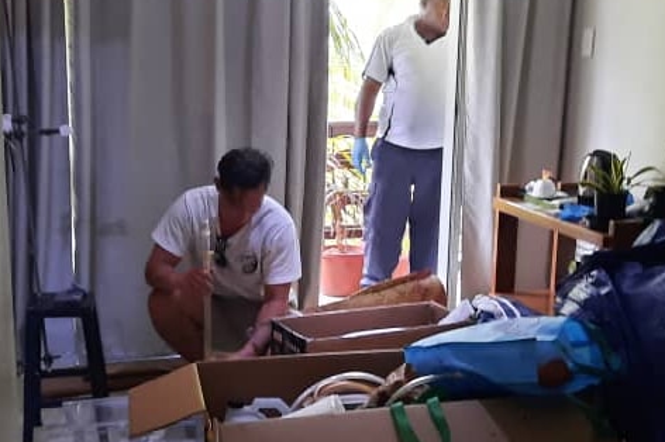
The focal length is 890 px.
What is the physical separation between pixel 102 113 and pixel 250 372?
138 centimetres

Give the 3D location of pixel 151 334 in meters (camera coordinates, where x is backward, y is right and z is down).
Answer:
(-3.45, -0.71, 0.45)

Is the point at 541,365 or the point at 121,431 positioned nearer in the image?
the point at 541,365

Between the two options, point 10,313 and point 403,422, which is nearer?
point 10,313

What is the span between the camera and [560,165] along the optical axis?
3.76 m

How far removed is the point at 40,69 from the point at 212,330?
1.13 m

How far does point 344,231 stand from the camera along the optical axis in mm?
4744

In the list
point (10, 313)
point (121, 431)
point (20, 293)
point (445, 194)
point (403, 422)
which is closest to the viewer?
point (10, 313)

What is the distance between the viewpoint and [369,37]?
459cm

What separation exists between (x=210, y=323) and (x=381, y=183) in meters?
1.24

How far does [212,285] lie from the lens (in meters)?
3.08

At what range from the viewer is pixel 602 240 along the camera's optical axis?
2.60m

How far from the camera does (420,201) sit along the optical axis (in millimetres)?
4042

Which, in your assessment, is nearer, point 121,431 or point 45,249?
point 121,431

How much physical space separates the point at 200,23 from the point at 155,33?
17 cm

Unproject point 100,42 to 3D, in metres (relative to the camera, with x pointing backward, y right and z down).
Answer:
(-3.27, -0.86, -0.66)

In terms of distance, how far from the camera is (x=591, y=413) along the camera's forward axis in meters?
2.13

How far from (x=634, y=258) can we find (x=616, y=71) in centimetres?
124

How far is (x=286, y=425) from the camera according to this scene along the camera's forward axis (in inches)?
78.4

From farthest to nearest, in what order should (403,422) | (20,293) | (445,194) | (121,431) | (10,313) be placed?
1. (445,194)
2. (20,293)
3. (121,431)
4. (403,422)
5. (10,313)

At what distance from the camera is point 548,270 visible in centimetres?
384

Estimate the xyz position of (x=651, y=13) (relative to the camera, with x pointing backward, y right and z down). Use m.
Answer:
(-3.09, 1.08, -0.70)

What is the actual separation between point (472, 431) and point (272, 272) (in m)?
1.14
